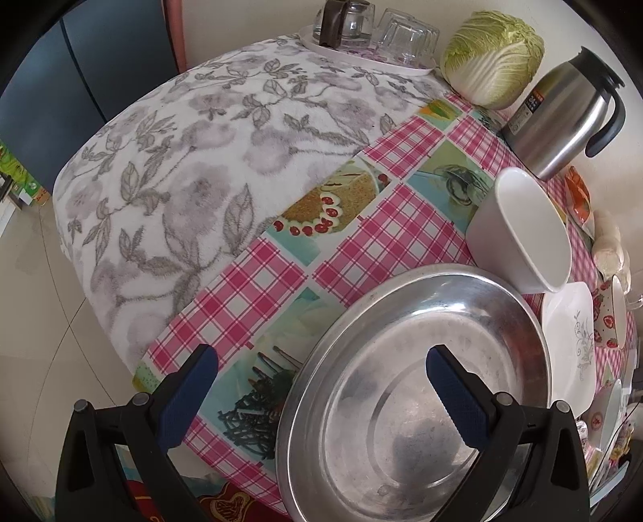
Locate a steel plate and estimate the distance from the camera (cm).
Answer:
[405, 397], 15.1 cm

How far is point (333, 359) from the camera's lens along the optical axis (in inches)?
5.21

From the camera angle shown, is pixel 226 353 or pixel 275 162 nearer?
pixel 226 353

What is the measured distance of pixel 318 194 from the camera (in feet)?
0.629

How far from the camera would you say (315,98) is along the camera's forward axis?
9.25 inches

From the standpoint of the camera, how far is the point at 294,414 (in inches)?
4.37

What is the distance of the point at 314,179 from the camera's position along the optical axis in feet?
0.644

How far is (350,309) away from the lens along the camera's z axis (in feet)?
0.435

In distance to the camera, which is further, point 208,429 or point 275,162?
point 275,162

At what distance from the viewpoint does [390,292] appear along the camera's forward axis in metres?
0.138

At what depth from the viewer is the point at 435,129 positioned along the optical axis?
0.798ft

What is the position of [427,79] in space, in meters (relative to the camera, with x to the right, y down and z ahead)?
(0.187, -0.345, 0.299)

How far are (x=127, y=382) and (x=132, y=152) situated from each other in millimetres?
237

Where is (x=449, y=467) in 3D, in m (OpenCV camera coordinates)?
(0.105, 0.157, 0.134)

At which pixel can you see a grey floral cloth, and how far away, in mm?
(193, 160), 191 mm

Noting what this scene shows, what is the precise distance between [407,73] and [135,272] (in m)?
0.469

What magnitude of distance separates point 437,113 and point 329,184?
0.222m

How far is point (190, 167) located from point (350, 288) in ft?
0.586

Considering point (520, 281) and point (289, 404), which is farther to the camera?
point (520, 281)
